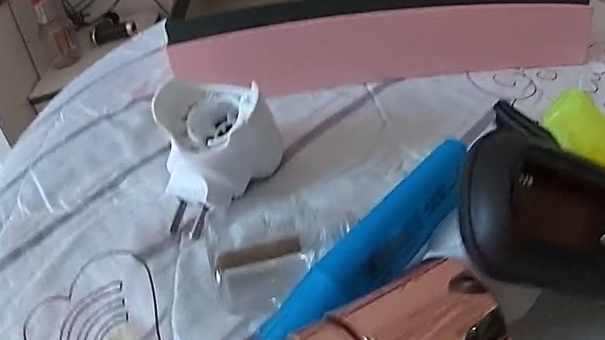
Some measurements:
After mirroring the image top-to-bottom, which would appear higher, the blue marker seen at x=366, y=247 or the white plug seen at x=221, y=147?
the blue marker
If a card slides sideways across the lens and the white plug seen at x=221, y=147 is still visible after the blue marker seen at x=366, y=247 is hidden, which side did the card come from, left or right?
right
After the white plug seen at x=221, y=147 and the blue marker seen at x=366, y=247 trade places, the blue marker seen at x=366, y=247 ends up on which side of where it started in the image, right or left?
left
